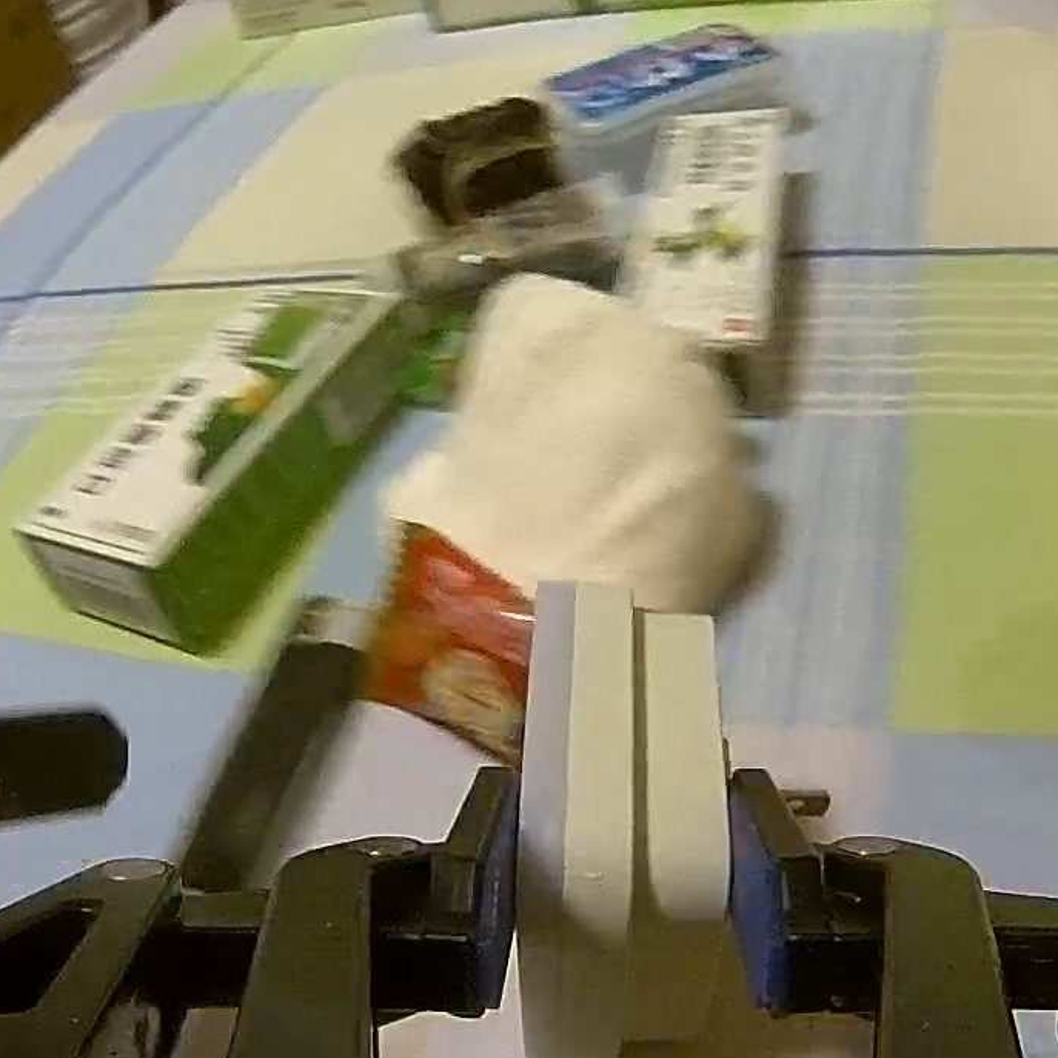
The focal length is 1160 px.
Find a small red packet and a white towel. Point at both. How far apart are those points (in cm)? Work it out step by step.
Small red packet: at (448, 653), depth ≈ 23.5 cm
White towel: at (593, 451), depth ≈ 24.5 cm
Difference across the image ≈ 5.1 cm
Depth difference = 24.5 - 23.5 = 1.0 cm
Straight-line distance = sqrt(difference across the image^2 + depth difference^2) = sqrt(5.1^2 + 1.0^2) = 5.2 cm
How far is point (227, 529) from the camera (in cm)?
27.7
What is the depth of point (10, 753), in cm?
16.6
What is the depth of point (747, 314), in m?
0.292
